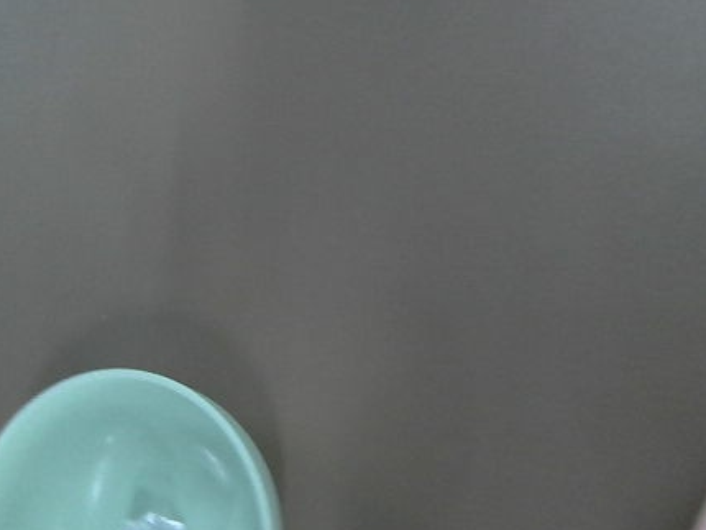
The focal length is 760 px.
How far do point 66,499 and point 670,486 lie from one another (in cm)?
25.0

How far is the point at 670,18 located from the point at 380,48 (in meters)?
0.12

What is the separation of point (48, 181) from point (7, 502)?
0.16 m

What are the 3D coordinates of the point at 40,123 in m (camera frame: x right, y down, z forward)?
(-0.164, -0.074, 0.394)

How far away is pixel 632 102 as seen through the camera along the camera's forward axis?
316mm

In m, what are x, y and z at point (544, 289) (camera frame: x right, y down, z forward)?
(0.079, 0.010, 0.316)

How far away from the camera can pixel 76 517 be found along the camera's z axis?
1.096ft

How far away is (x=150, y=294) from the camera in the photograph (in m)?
0.36

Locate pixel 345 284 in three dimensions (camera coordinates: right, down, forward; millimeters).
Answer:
(-3, 9, 338)

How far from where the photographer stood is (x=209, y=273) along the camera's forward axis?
1.169 feet

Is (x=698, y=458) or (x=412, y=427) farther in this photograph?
(x=412, y=427)

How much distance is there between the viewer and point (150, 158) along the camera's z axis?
373mm

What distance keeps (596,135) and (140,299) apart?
22.1 cm

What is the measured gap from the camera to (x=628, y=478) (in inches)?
11.75

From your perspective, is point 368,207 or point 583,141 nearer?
point 583,141

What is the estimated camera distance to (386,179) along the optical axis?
33.9cm

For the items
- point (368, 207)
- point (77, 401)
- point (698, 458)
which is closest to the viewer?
point (698, 458)

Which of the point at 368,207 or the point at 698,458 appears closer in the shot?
the point at 698,458

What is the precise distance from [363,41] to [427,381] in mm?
158

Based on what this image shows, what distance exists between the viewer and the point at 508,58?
33.2 centimetres

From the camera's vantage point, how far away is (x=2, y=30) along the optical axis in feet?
1.34

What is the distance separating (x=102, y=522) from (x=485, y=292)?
0.20 m

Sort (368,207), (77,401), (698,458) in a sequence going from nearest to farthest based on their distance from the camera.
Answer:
(698,458), (77,401), (368,207)
